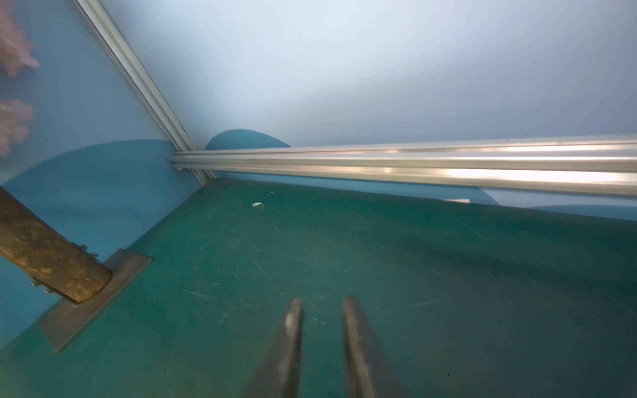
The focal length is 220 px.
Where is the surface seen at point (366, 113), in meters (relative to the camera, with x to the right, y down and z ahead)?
(0.066, -0.097, 0.305)

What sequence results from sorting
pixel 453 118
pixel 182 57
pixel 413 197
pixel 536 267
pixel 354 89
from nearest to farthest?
pixel 536 267
pixel 453 118
pixel 354 89
pixel 413 197
pixel 182 57

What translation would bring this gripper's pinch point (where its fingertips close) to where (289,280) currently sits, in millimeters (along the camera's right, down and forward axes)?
(-36, 55, 184)

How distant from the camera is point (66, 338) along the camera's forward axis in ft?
1.086

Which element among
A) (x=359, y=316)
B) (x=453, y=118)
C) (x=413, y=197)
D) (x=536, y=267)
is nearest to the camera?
(x=359, y=316)

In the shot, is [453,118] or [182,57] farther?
[182,57]

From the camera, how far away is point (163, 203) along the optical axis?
58.6 cm

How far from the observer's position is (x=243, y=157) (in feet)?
1.401

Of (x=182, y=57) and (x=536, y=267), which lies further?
(x=182, y=57)

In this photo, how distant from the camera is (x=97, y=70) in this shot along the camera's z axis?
1.556ft

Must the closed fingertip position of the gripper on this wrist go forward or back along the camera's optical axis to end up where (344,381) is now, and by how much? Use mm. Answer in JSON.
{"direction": "back", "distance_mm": 38}

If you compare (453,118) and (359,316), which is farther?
(453,118)

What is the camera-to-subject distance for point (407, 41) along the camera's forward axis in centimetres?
23.7

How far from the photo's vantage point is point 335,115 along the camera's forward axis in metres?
0.332

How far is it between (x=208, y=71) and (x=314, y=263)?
380 millimetres

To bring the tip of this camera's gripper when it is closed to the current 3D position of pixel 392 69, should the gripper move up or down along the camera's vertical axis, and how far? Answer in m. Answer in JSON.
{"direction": "up", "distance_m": 0.180}

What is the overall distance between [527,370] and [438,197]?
182mm

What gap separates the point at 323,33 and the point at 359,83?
0.072 m

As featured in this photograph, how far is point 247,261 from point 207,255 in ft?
0.311

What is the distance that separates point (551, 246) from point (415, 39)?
229mm

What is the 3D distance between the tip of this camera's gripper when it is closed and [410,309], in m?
0.151

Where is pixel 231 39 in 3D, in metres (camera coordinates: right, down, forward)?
(-0.137, -0.220, 0.351)

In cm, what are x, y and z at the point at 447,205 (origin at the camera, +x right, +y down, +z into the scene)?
(16.7, 1.9, 28.8)

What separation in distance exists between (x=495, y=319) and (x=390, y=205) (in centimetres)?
16.7

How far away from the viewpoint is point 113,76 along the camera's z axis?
496 millimetres

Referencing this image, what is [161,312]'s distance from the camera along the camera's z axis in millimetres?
311

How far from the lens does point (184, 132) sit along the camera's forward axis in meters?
0.589
